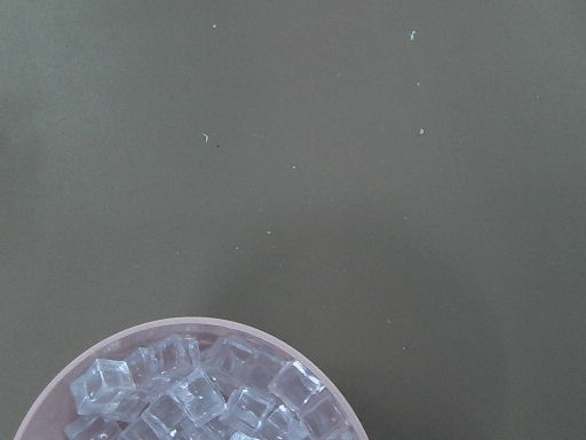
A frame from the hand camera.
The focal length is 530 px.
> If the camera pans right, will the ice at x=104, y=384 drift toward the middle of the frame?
no
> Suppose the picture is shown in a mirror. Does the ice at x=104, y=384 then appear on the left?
no
